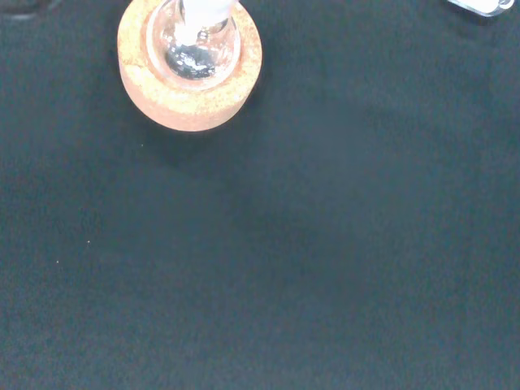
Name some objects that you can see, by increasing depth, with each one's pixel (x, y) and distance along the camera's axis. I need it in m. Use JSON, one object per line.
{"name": "clear glass object", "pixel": [192, 44], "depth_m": 0.256}
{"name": "round cork stand", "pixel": [179, 109], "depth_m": 0.265}

